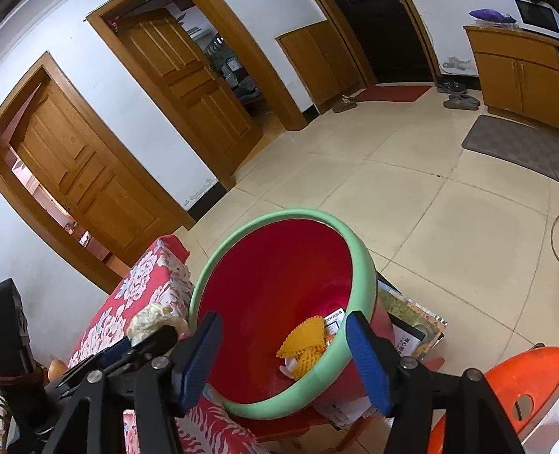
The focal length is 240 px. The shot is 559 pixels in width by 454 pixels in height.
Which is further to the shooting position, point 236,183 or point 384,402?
point 236,183

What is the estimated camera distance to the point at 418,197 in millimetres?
890

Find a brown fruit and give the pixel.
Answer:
[56,368]

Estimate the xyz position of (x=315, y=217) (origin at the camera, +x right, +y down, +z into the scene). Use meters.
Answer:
(0.040, -0.011, 0.272)

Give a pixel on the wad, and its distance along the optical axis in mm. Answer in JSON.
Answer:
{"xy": [156, 319], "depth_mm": 166}

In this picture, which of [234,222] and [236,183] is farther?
[236,183]

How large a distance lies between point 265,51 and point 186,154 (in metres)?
1.131

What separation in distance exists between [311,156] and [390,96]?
3.394 ft

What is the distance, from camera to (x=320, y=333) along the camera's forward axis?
0.381 metres

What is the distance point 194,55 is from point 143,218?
5.477 ft

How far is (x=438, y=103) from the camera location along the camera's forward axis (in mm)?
1339

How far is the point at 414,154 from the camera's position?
3.568ft

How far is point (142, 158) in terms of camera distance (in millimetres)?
1520

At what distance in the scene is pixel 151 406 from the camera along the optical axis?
0.164 ft

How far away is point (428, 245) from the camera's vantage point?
2.385 feet

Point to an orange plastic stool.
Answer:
(519,390)

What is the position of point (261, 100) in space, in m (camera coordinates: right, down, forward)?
(-0.272, -1.949, 3.343)

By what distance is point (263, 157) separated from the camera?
6.842 feet

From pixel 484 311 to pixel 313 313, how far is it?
52.0cm

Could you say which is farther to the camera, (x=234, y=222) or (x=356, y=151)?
(x=234, y=222)
